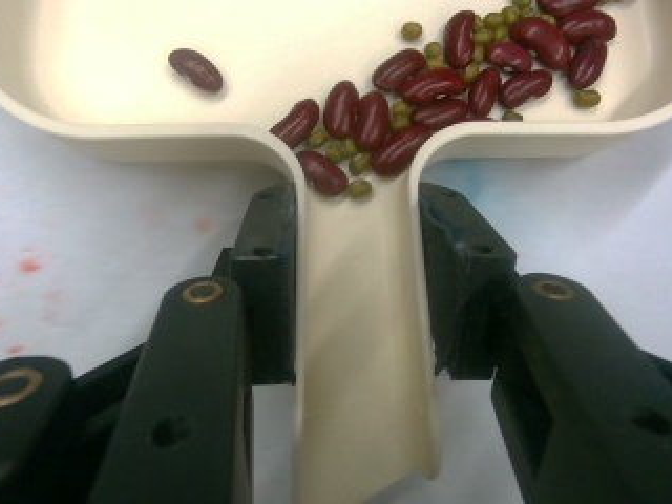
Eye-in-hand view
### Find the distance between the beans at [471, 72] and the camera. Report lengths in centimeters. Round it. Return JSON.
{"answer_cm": 11}

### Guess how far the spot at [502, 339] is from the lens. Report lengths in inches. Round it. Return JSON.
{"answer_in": 3}

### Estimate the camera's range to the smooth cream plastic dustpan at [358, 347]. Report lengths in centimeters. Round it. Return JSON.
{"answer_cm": 10}

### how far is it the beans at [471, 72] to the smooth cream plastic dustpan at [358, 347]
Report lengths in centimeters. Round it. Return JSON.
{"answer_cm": 7}

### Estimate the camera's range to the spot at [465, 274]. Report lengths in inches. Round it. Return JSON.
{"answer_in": 3}

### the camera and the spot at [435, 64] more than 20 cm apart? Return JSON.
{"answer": false}

